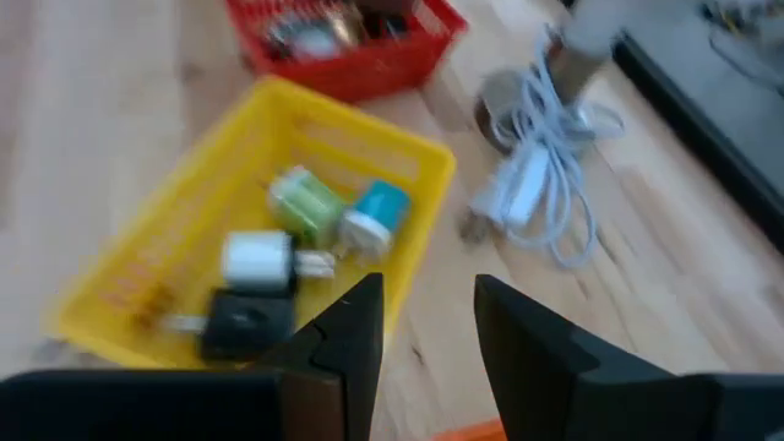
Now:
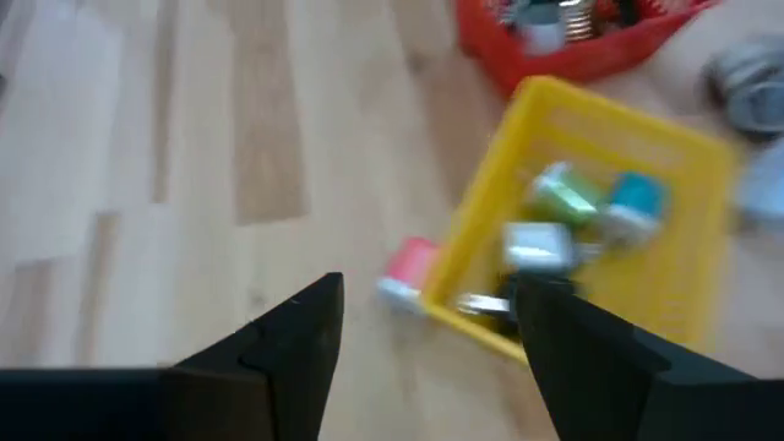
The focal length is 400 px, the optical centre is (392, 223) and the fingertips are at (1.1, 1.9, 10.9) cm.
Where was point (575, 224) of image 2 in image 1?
[302, 232]
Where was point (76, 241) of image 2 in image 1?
out of view
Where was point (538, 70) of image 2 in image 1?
[296, 78]
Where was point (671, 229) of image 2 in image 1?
[406, 236]
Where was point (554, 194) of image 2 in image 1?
[288, 201]
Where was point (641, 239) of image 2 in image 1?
[380, 248]
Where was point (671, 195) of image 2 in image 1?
[412, 202]
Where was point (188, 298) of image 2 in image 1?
out of view
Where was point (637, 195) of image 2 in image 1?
[375, 201]
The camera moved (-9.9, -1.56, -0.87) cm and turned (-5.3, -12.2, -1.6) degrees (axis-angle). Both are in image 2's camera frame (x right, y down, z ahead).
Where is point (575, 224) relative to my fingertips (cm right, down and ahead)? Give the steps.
Same point in image 1: (302, 232)
Lens distortion: small
Without the rotation = (302, 232) rotated by (5.3, 12.2, 1.6) degrees = (389, 194)
Shift in x = 389 - 575 = -186 px
Pixels from centre = 389 - 392 = -3 px
Depth = (focal length * move right - pixels from centre * move ahead) / shift = (400 * (-9.9) - (-3) * (-0.87)) / (-186) = (-3960 - 2.61) / (-186) = -3962.61 / (-186) = 21.3 cm
Right of the camera = (x - centre x) * depth / focal length = (575 - 392) * 21.3 / 400 = 9.7 cm
Down from the camera = (y - centre y) * depth / focal length = (224 - 223) * 21.3 / 400 = 0.1 cm
From the fingertips = (right, down, depth) - fingertips = (9.7, 0.1, 21.3) - (1.1, 1.9, 10.9) = (8.6, -1.8, 10.4) cm
Would closing now pinch that exact spot? no
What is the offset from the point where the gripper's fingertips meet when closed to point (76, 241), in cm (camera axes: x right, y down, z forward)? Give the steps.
Same point in image 1: out of view, so can't triangulate
Estimated depth: about 24.0 cm
Right of the camera: about -19.2 cm
Down from the camera: about 1.1 cm
From the fingertips = (right, down, depth) - fingertips = (-19.2, 1.1, 24.0) - (1.1, 1.9, 10.9) = (-20.3, -0.8, 13.1) cm
Would closing now pinch that exact spot? no
